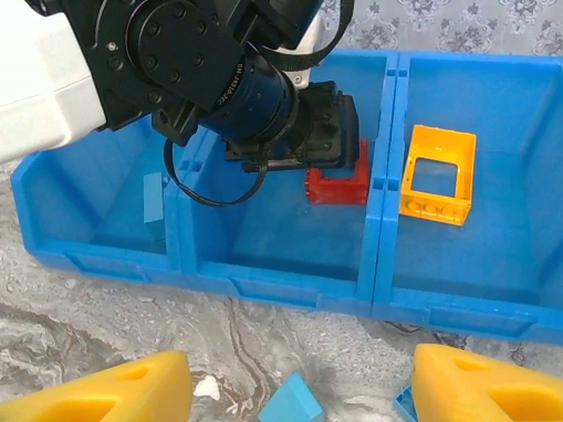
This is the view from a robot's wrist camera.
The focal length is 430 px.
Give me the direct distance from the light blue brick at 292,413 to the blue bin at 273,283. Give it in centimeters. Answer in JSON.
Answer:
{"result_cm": 9}
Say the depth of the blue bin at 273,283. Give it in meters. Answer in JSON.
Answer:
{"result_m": 0.34}
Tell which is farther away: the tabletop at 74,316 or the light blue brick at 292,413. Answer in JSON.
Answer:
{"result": "tabletop"}
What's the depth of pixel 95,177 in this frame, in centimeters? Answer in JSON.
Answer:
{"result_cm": 45}
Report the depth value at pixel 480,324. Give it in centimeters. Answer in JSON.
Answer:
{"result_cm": 31}
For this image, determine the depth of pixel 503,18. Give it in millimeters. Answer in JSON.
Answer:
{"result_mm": 498}
